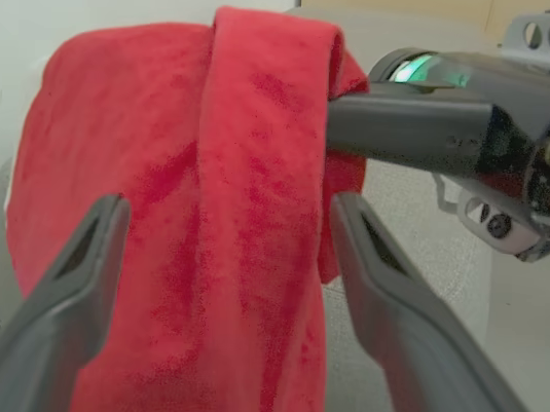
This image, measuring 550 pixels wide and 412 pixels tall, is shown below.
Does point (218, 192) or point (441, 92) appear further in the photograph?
point (441, 92)

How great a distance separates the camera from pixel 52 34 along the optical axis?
0.729 meters

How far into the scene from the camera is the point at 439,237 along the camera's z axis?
51.1cm

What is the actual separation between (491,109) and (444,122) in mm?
18

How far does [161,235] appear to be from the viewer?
0.117 metres

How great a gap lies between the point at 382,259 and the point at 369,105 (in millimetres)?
66

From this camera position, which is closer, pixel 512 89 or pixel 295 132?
pixel 295 132

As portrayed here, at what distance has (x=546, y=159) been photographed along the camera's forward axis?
0.517 feet

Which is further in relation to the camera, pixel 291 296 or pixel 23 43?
pixel 23 43

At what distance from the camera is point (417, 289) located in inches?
3.35

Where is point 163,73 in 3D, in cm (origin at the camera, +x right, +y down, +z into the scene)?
(-3.0, -3.6, 13.1)

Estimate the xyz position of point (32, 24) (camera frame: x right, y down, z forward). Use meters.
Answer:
(-0.356, -0.268, 0.686)

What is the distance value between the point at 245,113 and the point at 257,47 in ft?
0.064

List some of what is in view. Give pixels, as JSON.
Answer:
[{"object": "hanging cloth", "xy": [196, 188]}]

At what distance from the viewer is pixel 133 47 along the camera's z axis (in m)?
0.136

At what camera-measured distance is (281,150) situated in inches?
4.85

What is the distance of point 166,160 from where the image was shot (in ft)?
0.396

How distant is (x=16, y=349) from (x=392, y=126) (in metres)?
0.114
